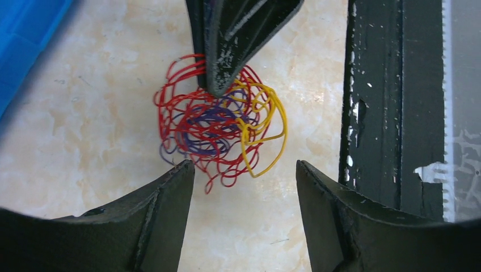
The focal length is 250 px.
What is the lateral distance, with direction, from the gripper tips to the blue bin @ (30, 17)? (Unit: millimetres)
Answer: left by 191
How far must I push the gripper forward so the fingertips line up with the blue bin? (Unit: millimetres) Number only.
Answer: 139
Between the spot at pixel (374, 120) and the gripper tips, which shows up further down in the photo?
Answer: the gripper tips
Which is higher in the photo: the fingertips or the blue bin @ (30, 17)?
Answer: the blue bin @ (30, 17)
